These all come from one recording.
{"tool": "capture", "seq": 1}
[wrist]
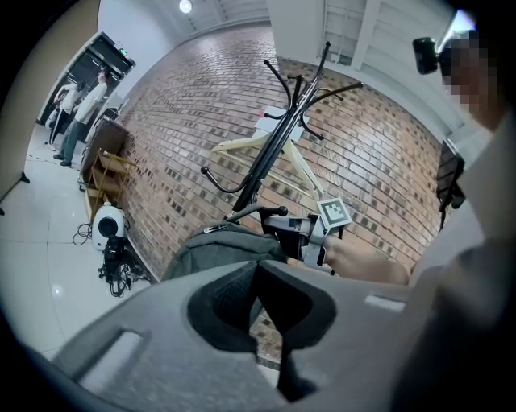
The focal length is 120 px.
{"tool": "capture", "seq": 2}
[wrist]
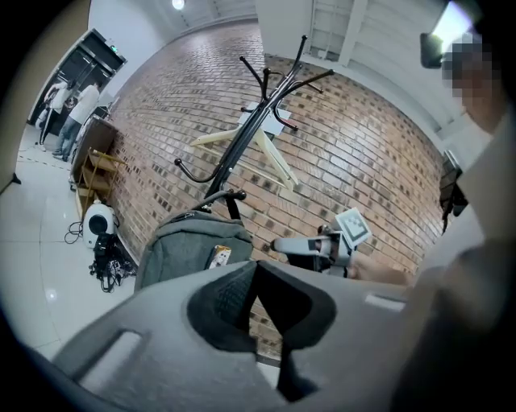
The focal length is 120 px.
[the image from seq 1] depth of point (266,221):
11.4 inches
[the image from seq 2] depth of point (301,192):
24.2 inches
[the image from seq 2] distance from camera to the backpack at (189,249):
8.0 inches
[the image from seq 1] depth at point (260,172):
12.5 inches
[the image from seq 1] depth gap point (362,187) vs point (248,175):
8.9 inches
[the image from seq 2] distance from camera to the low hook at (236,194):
9.9 inches
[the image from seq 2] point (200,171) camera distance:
28.1 inches
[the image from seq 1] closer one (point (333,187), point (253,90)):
point (333,187)
